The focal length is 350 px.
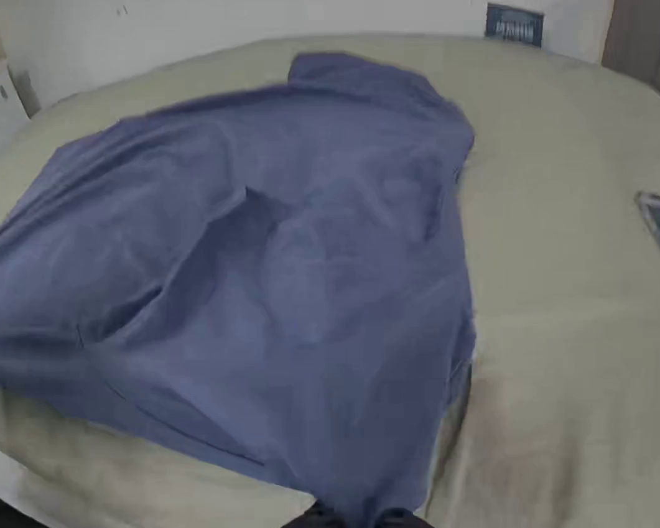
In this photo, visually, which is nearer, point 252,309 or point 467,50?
point 252,309

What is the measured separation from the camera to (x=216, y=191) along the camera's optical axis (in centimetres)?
28.9

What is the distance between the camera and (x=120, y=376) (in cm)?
18.3

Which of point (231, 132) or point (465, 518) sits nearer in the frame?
point (465, 518)

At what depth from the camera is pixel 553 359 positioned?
0.164m

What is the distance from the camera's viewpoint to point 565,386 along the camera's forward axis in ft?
0.500

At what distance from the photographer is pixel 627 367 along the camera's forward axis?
152 mm

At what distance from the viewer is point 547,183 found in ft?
0.894

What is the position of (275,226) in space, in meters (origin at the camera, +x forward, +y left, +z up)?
(0.249, 0.038, 0.027)

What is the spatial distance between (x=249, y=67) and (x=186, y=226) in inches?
22.12

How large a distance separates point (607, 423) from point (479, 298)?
0.344 ft

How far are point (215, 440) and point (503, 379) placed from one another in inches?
6.07

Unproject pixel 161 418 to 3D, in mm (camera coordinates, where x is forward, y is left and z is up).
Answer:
(171, 97, -81)

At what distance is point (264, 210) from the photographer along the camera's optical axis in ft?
0.851

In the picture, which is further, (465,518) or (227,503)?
(227,503)

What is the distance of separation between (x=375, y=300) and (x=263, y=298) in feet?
0.215

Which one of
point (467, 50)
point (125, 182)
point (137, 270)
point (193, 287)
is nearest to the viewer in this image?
point (193, 287)

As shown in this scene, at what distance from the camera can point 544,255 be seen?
0.216 meters

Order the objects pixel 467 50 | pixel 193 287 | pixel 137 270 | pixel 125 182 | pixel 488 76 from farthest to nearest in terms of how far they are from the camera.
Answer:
pixel 467 50, pixel 488 76, pixel 125 182, pixel 137 270, pixel 193 287

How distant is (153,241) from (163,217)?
0.089ft

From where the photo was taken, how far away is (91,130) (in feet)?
1.853

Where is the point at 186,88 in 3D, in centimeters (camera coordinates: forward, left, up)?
(62.8, 28.4, 36.0)

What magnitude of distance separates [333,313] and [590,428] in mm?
153
